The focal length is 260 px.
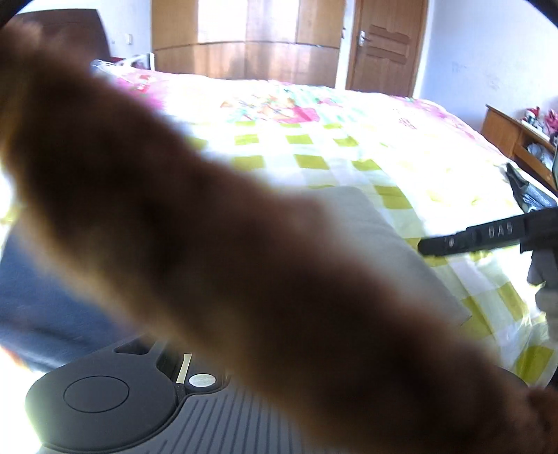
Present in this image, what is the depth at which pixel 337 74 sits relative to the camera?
1989 mm

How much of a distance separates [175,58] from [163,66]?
132 millimetres

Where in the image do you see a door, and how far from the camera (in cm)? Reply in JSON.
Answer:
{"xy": [379, 48], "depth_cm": 216.5}

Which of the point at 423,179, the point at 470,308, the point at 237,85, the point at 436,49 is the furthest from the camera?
the point at 436,49

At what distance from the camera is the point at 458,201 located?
40.5cm

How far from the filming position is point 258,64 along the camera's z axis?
185.6 cm

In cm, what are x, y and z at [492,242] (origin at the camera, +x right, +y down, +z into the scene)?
(20.5, 0.1, 19.1)

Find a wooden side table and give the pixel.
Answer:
(513,135)

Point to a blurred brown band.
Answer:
(209, 244)

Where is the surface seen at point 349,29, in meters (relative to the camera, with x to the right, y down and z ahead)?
(0.734, -2.251, 2.021)

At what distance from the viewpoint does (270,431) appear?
0.043 m

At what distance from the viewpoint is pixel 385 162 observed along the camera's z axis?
1.541ft

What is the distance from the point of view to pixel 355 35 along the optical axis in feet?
6.773

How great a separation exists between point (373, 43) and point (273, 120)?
2620 mm

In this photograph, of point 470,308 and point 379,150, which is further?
point 379,150

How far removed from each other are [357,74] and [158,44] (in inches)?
82.29

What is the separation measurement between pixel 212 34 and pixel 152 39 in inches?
21.30

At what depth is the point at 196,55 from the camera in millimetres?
1728

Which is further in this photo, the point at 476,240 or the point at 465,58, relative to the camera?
the point at 465,58

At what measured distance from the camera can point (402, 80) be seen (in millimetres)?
2431
